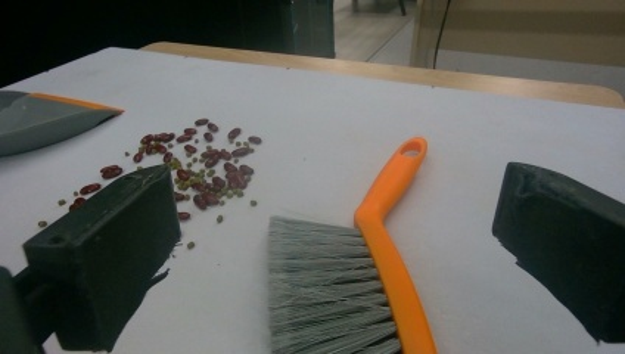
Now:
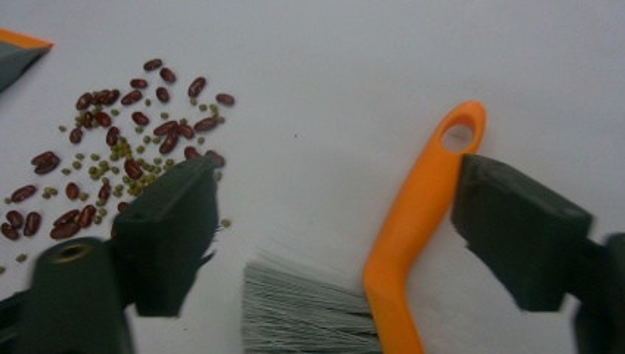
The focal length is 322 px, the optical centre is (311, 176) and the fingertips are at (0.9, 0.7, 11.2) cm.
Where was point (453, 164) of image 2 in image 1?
[409, 160]
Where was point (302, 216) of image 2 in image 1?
[310, 198]
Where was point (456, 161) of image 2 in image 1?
[410, 159]
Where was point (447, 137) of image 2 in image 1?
[405, 154]
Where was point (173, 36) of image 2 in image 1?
[217, 107]
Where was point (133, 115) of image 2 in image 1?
[185, 147]
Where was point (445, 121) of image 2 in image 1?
[404, 145]
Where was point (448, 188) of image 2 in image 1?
[408, 171]
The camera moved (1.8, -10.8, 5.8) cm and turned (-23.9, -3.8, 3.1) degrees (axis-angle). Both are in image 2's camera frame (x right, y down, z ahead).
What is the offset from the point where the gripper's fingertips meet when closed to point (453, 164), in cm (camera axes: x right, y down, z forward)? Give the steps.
Match in image 1: (409, 160)
Lens distortion: small
Without the rotation = (409, 160) rotated by (23.9, 3.8, -3.1) degrees = (442, 4)
Parallax in y = 4 − 164 = -160 px
Pixels from centre = 4 − 176 = -172 px
Depth = (focal length × move down − pixels from centre × move ahead) ÷ parallax = (322 × (-10.8) − (-172) × 5.8) ÷ (-160) = (-3477.6 − (-997.6)) ÷ (-160) = -2480 ÷ (-160) = 15.5 cm
Right of the camera = (x − centre x) × depth ÷ focal length = (453 − 311) × 15.5 ÷ 322 = 6.8 cm
Down from the camera = (y − centre y) × depth ÷ focal length = (164 − 176) × 15.5 ÷ 322 = -0.6 cm
Offset = (right, down, depth) − fingertips = (6.8, -0.6, 15.5) − (0.9, 0.7, 11.2) = (5.9, -1.3, 4.3) cm
Between the fingers? no
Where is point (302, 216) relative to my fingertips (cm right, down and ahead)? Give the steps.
Match in image 1: (310, 198)
Lens distortion: small
Without the rotation = (310, 198) rotated by (23.9, 3.8, -3.1) degrees = (330, 58)
Parallax in y = 58 − 216 = -158 px
Pixels from centre = 58 − 176 = -118 px
Depth = (focal length × move down − pixels from centre × move ahead) ÷ parallax = (322 × (-10.8) − (-118) × 5.8) ÷ (-158) = (-3477.6 − (-684.4)) ÷ (-158) = -2793.2 ÷ (-158) = 17.7 cm
Right of the camera = (x − centre x) × depth ÷ focal length = (302 − 311) × 17.7 ÷ 322 = -0.5 cm
Down from the camera = (y − centre y) × depth ÷ focal length = (216 − 176) × 17.7 ÷ 322 = 2.2 cm
Offset = (right, down, depth) − fingertips = (-0.5, 2.2, 17.7) − (0.9, 0.7, 11.2) = (-1.4, 1.5, 6.5) cm
Between the fingers? no
